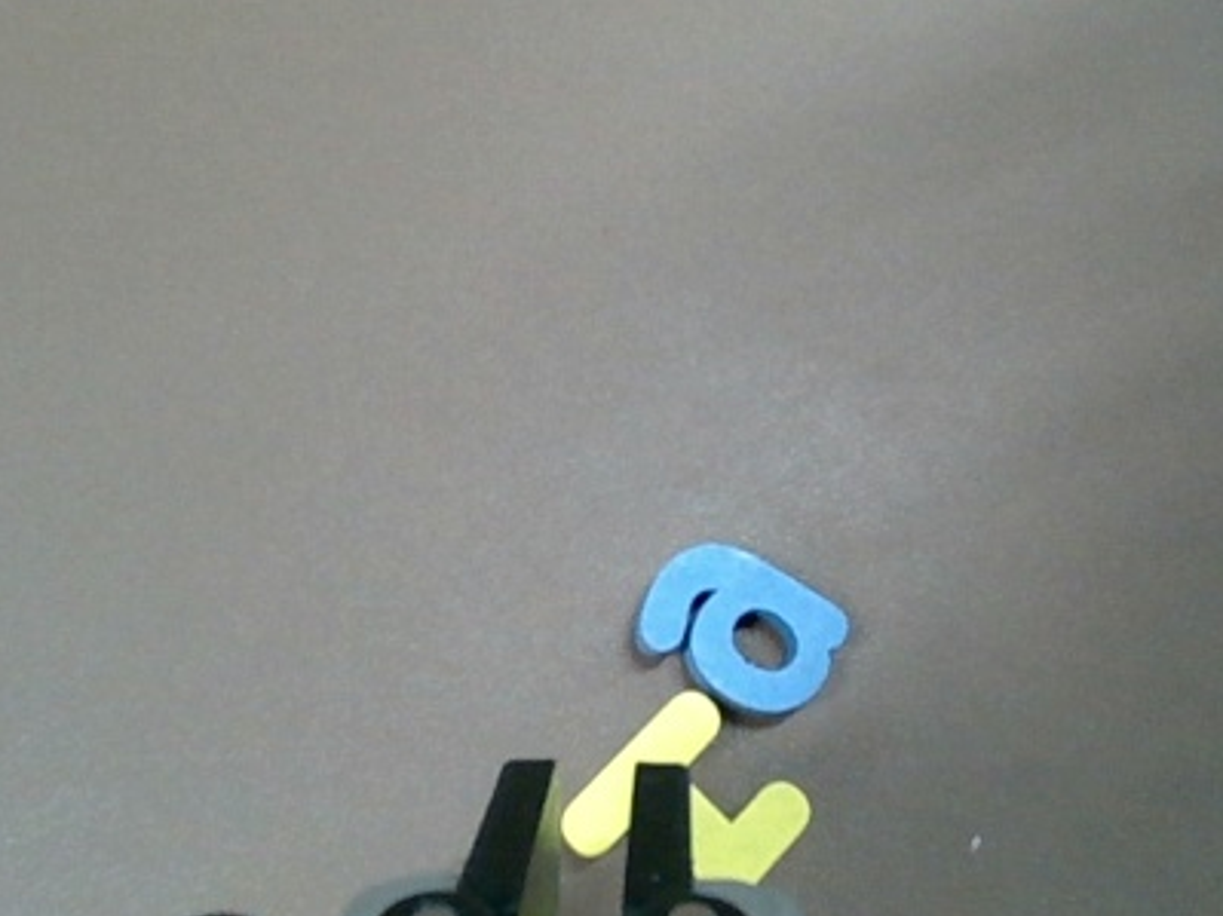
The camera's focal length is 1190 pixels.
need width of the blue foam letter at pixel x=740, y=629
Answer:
roughly 0.034 m
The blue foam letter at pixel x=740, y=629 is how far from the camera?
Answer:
roughly 0.207 m
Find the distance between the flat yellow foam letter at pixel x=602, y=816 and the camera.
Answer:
roughly 0.191 m
